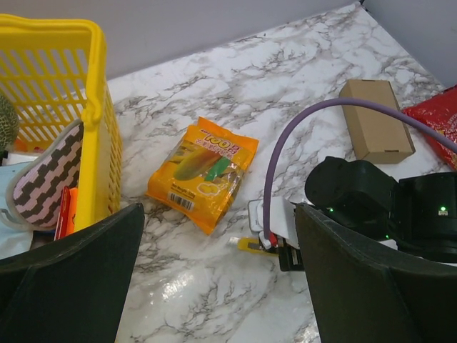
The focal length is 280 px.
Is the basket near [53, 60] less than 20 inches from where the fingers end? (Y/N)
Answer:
Y
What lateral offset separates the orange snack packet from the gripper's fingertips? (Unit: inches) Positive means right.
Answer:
-1.8
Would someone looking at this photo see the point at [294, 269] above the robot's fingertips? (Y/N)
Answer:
N
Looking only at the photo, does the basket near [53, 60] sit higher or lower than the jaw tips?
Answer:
higher
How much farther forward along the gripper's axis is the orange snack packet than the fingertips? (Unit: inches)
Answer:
7.9
